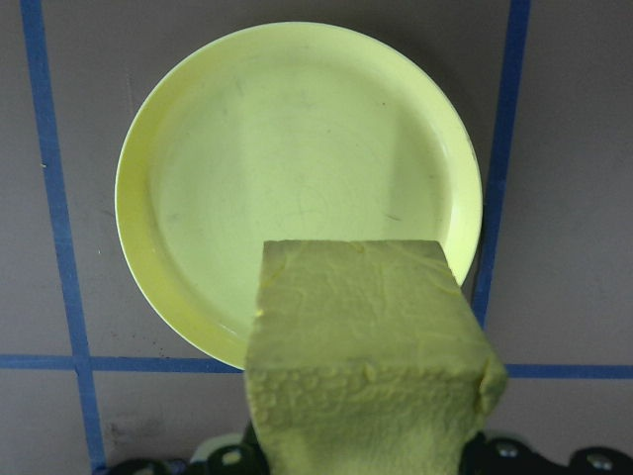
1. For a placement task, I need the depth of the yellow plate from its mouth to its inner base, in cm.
1.5 centimeters
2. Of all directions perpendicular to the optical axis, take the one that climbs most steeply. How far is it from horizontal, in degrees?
18°
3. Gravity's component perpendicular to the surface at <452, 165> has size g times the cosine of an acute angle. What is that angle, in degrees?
31°
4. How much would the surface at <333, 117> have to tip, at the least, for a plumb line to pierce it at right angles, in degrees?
1°
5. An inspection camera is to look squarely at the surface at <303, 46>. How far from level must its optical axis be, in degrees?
56°
